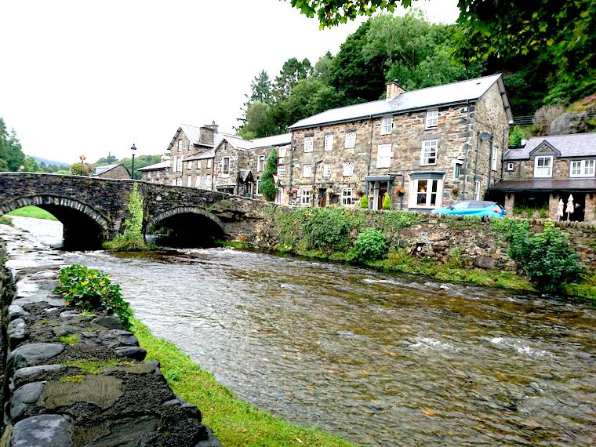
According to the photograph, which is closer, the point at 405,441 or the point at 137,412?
the point at 137,412

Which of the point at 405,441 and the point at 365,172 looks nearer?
the point at 405,441

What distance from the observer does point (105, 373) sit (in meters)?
3.21

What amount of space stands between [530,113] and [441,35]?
15067 mm

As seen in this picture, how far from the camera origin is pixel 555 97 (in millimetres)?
39000

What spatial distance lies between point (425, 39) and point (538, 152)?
24538mm

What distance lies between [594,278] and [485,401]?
466 inches

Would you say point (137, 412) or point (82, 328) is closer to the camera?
point (137, 412)

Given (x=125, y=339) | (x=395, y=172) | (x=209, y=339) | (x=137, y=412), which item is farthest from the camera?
(x=395, y=172)

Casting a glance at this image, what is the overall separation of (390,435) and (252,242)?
21.9 meters

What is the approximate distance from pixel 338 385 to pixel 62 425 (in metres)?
4.26

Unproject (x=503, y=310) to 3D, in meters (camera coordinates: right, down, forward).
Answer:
(6.35, 2.67, 11.55)

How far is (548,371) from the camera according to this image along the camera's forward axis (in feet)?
23.0

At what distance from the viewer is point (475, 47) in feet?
23.0

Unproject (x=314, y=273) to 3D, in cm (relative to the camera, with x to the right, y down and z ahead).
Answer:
(70, 218, 1638)

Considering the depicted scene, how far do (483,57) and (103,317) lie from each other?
309 inches

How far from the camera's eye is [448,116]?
2572cm

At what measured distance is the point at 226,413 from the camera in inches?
176

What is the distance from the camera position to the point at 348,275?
16.2 meters

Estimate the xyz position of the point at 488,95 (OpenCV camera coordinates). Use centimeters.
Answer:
(1344, -906, 2645)

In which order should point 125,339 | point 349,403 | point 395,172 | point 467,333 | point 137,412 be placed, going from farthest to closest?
point 395,172
point 467,333
point 349,403
point 125,339
point 137,412

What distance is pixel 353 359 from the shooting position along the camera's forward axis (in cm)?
697

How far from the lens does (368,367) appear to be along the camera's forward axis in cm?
664
